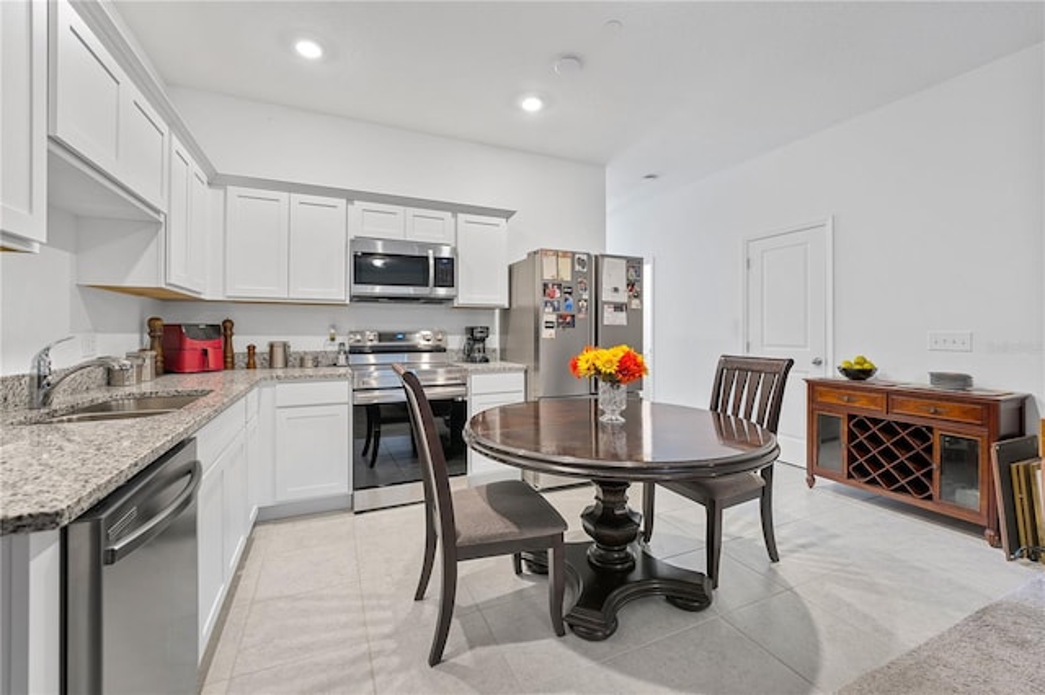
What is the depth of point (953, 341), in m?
3.06
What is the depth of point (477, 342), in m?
3.81
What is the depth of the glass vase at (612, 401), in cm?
204.5
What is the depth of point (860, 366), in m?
3.27
